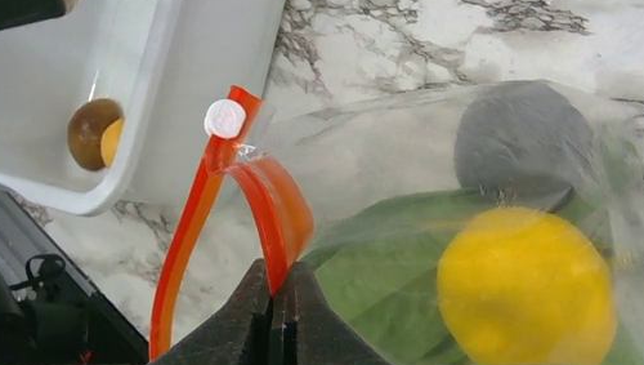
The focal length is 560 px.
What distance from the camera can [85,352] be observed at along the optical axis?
52.5cm

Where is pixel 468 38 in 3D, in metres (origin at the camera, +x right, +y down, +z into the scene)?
(0.104, -0.102, 0.403)

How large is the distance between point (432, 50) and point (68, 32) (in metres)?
0.411

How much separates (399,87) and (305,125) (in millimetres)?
80

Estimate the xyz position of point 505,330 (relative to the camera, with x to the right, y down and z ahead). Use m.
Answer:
(0.074, 0.060, 0.226)

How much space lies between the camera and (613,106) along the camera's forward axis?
343 millimetres

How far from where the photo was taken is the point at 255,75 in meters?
0.464

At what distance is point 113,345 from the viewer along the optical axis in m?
0.522

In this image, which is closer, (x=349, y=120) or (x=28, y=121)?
(x=349, y=120)

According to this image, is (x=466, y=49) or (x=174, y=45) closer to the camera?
(x=174, y=45)

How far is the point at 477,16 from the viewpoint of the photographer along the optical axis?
402 millimetres

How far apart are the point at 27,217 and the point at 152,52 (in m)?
0.406

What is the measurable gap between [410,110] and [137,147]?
19.2 cm

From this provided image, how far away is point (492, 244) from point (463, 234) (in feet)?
0.052

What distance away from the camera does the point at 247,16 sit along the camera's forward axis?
0.440m

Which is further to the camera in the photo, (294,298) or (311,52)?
(311,52)

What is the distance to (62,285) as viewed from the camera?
0.577 meters

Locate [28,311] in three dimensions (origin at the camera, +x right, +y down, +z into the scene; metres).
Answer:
(-0.262, 0.115, 0.485)

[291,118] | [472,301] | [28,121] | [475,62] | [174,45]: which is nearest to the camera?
[472,301]

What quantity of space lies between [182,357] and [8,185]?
1.303 ft

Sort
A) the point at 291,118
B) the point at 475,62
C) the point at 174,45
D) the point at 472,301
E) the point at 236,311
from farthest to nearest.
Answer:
the point at 291,118, the point at 475,62, the point at 174,45, the point at 472,301, the point at 236,311

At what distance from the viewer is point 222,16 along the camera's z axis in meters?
0.410

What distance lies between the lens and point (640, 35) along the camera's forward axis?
1.127 feet
